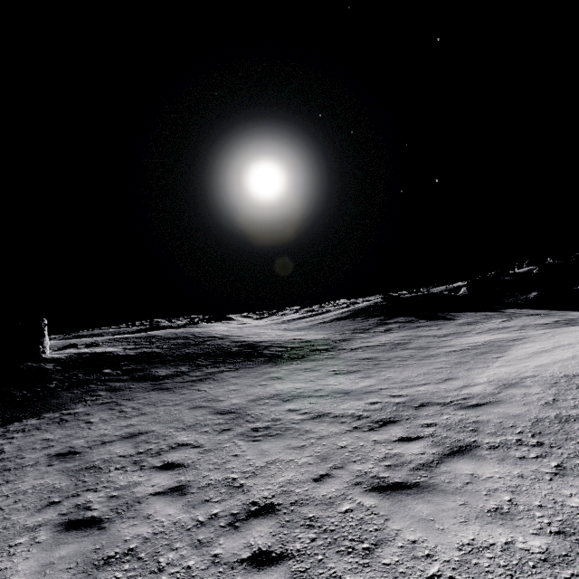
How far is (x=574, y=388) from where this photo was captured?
7188 mm

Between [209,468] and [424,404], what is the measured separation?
6183 millimetres

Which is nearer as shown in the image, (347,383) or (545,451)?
(545,451)

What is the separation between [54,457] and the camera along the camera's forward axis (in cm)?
850

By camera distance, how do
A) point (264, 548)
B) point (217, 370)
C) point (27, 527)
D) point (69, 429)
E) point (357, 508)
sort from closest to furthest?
point (264, 548), point (357, 508), point (27, 527), point (69, 429), point (217, 370)

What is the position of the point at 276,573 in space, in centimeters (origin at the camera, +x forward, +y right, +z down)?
(377, -17, 369)

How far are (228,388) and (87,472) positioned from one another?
642cm

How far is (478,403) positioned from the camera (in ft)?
25.7

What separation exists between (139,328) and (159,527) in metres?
45.1

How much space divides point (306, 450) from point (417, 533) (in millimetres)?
3297

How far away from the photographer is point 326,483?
554cm

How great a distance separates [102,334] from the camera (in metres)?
43.4

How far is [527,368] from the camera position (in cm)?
953

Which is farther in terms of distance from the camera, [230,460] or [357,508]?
[230,460]

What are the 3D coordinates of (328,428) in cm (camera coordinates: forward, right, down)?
(799, 109, 383)

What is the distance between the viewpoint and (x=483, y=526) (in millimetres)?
3830

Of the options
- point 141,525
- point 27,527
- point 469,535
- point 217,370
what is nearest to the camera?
point 469,535

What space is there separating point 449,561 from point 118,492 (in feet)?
21.0

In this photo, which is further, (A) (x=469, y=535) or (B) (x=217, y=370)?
(B) (x=217, y=370)

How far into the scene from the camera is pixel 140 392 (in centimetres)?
1441

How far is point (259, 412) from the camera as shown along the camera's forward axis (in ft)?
32.9

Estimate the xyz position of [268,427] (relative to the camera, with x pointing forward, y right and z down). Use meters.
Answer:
(8.69, -0.64, 4.14)

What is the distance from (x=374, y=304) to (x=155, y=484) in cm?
3591
